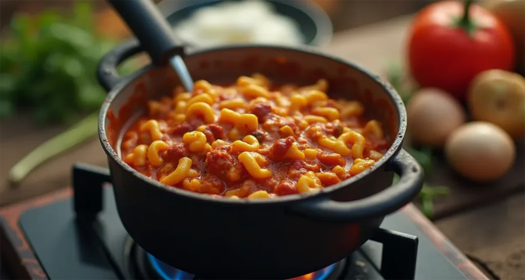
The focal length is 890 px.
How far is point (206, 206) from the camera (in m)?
0.560
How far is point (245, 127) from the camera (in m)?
0.666
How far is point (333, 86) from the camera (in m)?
0.756
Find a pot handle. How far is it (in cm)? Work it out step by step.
Pixel: (370, 202)
Endpoints: (297, 215), (423, 176)
Size in the image = sqrt((423 - 297)**2 + (215 - 176)**2) = 132 px
Actual size ~ 8.3 cm
Depth = focal length * actual size / size in the image = 890 * 8.3 / 132 = 56.0 cm
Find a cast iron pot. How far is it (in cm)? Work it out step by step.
Pixel: (268, 219)
Endpoints: (108, 159), (418, 191)
Size in the image = sqrt((418 - 108)**2 + (191 - 159)**2) = 312 px
Actual size ~ 20.7 cm
Depth = focal length * actual size / size in the image = 890 * 20.7 / 312 = 59.0 cm
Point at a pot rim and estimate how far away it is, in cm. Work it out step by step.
Pixel: (256, 201)
Endpoints: (100, 138), (405, 126)
Size in the image = sqrt((405 - 100)**2 + (138 - 126)**2) = 305 px
Actual size ~ 20.4 cm
Depth = focal length * actual size / size in the image = 890 * 20.4 / 305 = 59.5 cm
